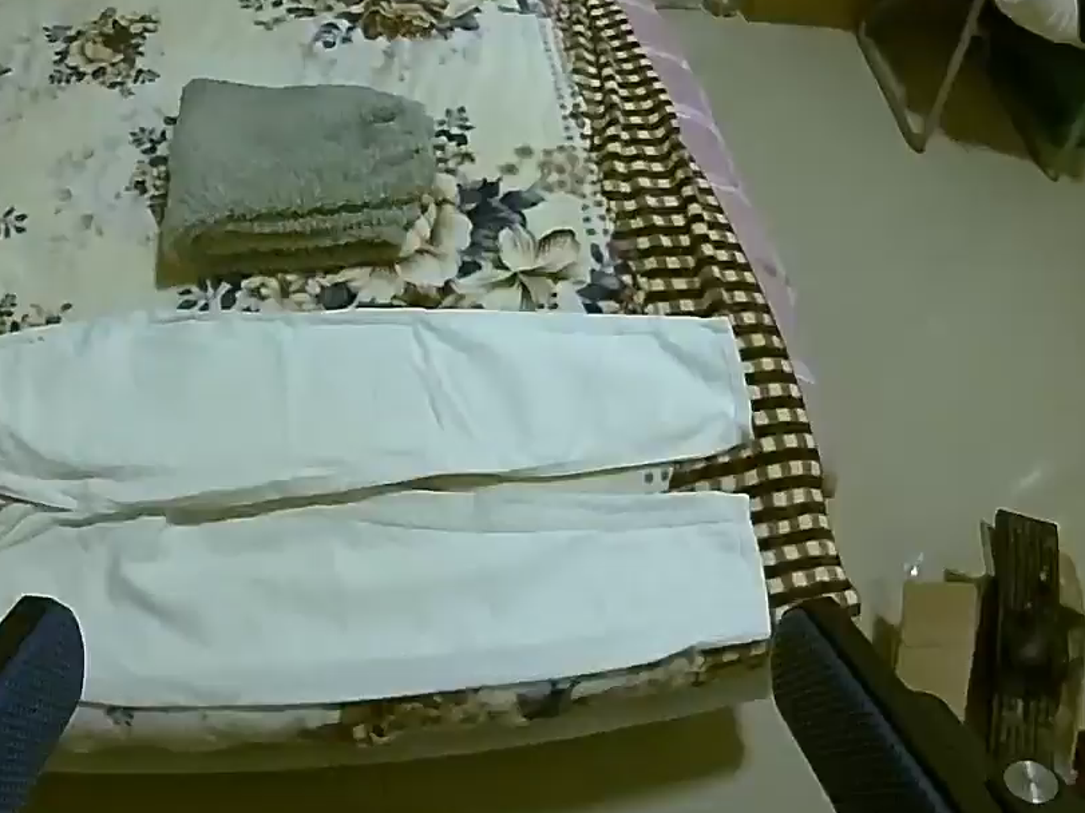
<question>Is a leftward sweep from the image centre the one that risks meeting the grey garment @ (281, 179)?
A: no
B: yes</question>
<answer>B</answer>
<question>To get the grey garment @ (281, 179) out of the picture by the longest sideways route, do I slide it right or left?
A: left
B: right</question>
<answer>B</answer>
